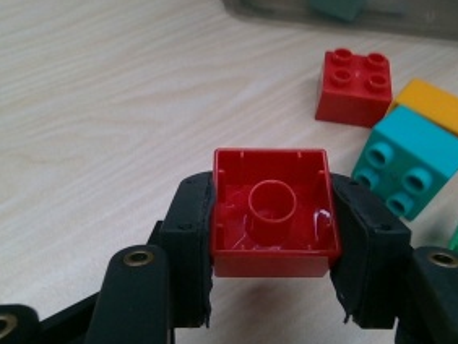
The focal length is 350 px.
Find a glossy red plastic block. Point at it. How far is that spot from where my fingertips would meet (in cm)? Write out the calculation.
Where the fingertips would meet: pixel (268, 208), depth ~ 11.4 cm
Glossy red plastic block: pixel (273, 229), depth ~ 9.1 cm
Forward = object depth - fingertip depth = 9.1 - 11.4 = -2.3 cm
Right of the fingertips ~ -0.1 cm
Down from the fingertips ~ 0.4 cm
Total distance = sqrt(forward**2 + right**2 + down**2) = sqrt((-2.3)**2 + (-0.1)**2 + 0.4**2) = 2.3 cm
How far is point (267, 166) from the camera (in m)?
0.106
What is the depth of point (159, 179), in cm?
15.6
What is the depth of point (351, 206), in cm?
8.3
